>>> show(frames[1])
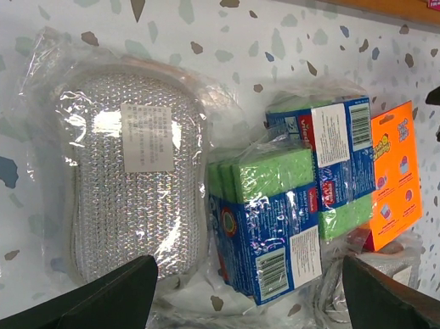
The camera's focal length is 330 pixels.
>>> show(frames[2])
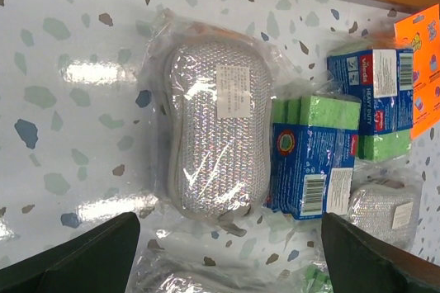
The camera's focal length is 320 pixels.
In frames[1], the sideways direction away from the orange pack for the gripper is left.
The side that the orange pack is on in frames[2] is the right.
